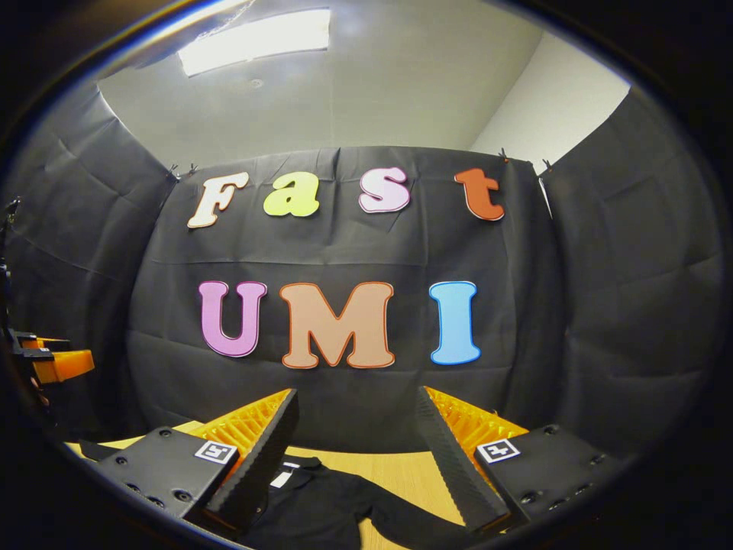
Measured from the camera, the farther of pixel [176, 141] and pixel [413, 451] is pixel [176, 141].
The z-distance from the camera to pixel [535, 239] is 759 mm.
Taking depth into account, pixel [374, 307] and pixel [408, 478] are 569 mm apart.
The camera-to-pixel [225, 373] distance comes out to 684 mm.
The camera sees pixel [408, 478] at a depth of 427 mm.
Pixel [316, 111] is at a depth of 1779 mm.
